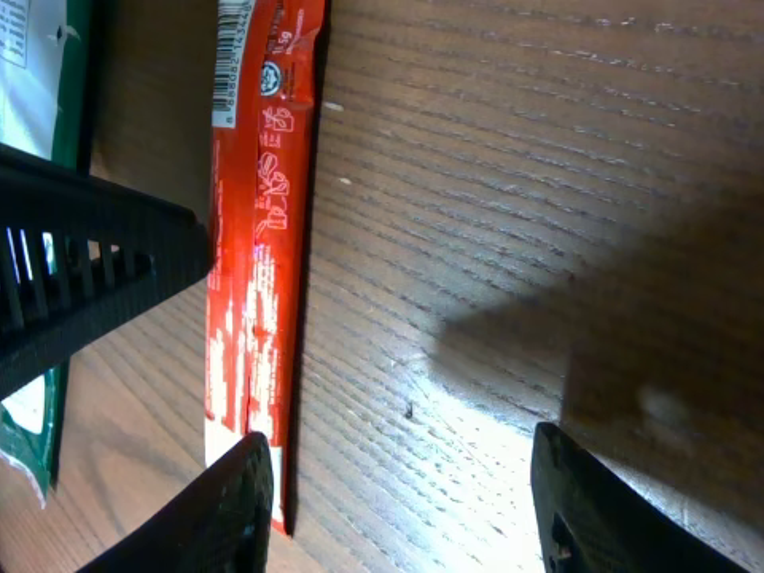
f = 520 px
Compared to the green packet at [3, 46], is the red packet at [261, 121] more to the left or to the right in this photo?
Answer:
right
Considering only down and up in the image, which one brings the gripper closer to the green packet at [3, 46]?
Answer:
up
